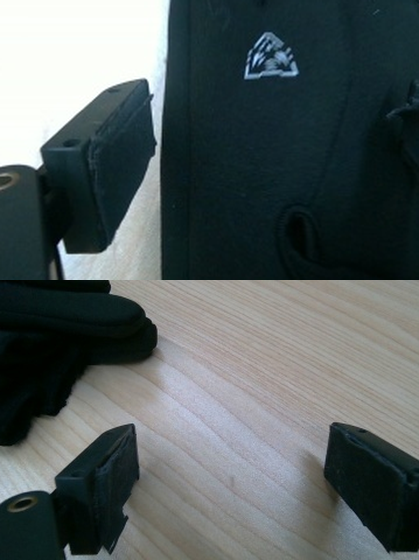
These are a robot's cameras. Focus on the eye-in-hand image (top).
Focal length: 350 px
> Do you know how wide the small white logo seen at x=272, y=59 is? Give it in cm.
1.5 cm.
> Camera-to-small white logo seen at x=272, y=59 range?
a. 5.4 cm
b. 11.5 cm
b. 11.5 cm
